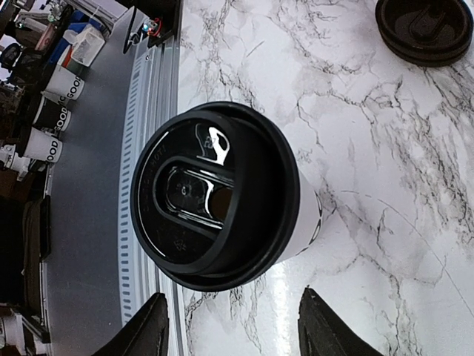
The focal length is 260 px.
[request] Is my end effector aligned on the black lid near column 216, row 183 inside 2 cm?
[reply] nope
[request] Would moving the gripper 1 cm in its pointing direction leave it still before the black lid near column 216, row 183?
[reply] yep
